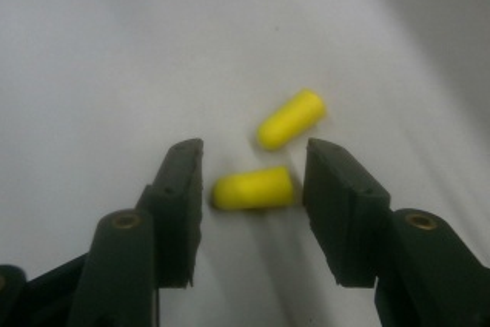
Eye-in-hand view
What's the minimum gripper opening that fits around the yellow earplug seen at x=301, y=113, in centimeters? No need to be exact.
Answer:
about 1 cm
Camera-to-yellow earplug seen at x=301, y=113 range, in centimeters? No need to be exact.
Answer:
about 11 cm
